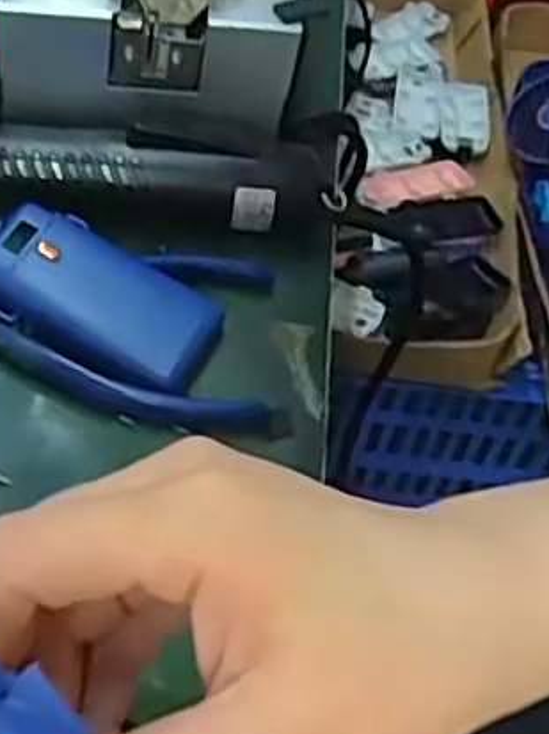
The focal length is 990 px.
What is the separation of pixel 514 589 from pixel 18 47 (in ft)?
0.89

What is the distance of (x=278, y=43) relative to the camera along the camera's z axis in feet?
1.26

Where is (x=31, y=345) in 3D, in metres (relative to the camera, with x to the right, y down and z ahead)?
(-0.089, -0.008, 0.360)

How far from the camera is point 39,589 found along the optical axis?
207 mm

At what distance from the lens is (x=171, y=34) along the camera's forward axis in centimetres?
37.9

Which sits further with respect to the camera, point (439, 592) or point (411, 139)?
point (411, 139)

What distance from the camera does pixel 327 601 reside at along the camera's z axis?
8.58 inches

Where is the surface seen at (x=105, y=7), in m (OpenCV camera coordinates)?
(-0.065, -0.139, 0.367)

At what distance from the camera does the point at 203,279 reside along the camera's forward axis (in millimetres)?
400

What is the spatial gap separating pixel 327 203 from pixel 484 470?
1.749ft

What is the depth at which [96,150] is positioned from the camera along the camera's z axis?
15.25 inches

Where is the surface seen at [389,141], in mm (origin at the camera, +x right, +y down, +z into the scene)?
(111, -215, 942)

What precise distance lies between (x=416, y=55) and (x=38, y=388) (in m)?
0.74

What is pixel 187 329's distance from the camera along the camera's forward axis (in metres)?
0.37

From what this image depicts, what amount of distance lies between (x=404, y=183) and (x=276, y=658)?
73.0cm

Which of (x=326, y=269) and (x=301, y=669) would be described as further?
(x=326, y=269)

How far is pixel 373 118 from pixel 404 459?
325 mm

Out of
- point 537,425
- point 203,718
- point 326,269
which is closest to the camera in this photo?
point 203,718

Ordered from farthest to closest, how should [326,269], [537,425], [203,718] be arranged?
[537,425] > [326,269] > [203,718]

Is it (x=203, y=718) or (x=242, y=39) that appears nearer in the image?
(x=203, y=718)

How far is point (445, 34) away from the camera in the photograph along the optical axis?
3.461 feet

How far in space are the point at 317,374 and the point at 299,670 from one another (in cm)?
18.0

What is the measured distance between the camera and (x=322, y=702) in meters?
0.22
